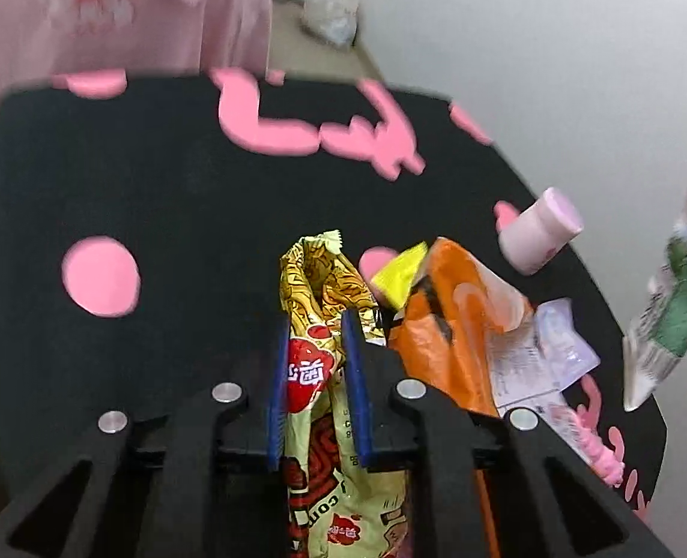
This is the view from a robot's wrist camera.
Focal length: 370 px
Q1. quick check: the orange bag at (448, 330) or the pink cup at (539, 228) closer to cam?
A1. the orange bag

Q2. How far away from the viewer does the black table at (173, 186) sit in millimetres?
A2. 193 millimeters

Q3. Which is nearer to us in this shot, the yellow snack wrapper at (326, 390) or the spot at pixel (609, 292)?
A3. the yellow snack wrapper at (326, 390)

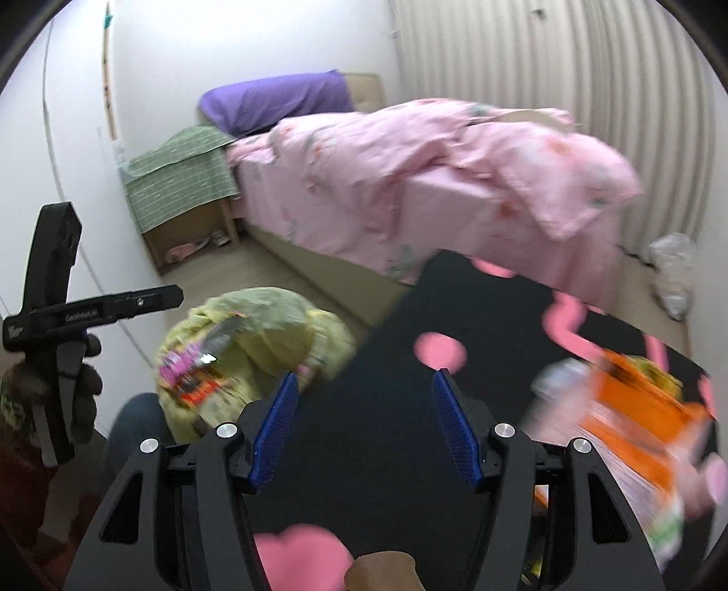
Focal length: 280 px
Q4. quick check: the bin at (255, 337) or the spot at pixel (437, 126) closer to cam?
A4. the bin at (255, 337)

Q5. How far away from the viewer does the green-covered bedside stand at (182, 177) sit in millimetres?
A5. 1201 millimeters

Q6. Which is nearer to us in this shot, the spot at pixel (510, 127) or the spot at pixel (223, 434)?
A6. the spot at pixel (223, 434)

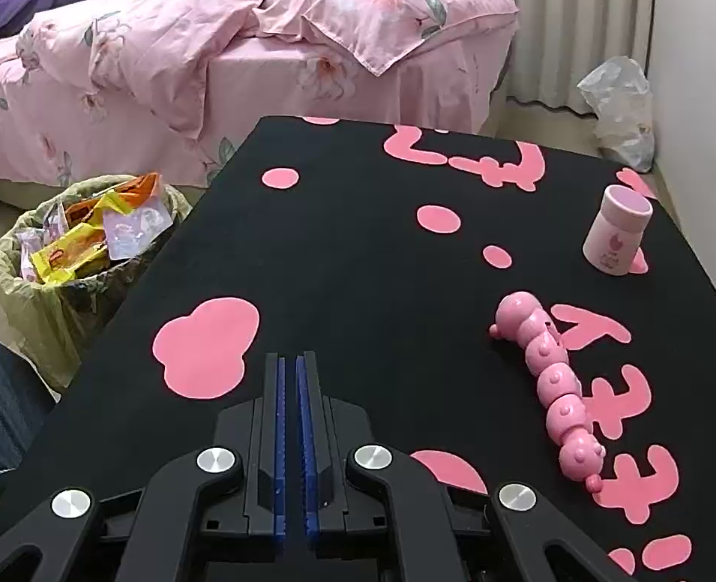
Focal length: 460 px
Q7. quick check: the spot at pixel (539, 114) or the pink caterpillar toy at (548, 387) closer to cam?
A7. the pink caterpillar toy at (548, 387)

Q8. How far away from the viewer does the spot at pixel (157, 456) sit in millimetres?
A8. 227 millimeters

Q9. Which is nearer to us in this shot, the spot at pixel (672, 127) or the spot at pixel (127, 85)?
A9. the spot at pixel (127, 85)

